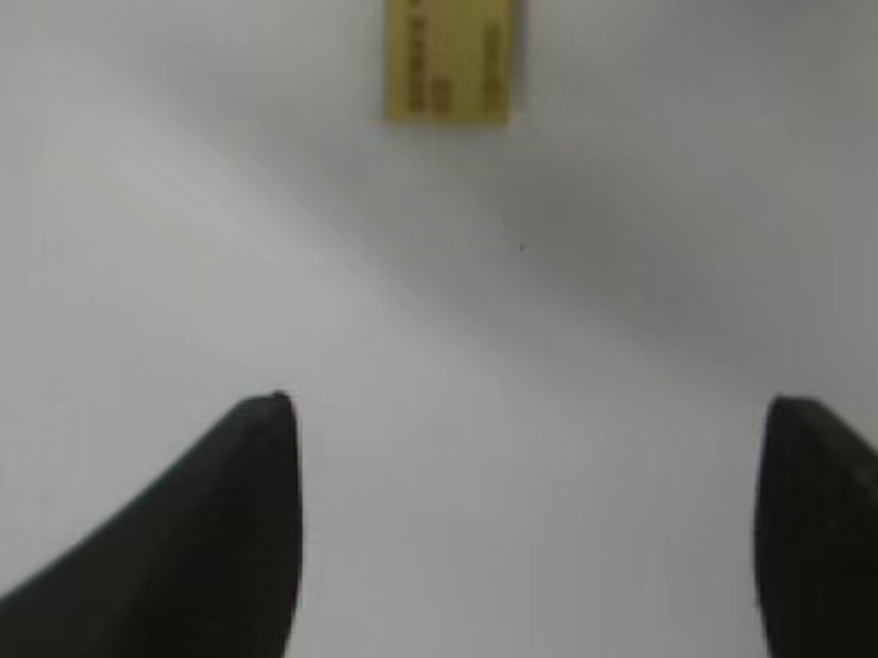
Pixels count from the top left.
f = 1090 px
Quick one: in the hand's frame, is the eraser at 452,25 up or down from the tool line, and how far (mm)?
up: 37 mm
What distance along the pointing axis separates the jaws from the eraser at 452,25 (mm)?
75 mm
How big is the sideways gap from the hand to the eraser at 452,25, and which way (mm)?
left: 11 mm
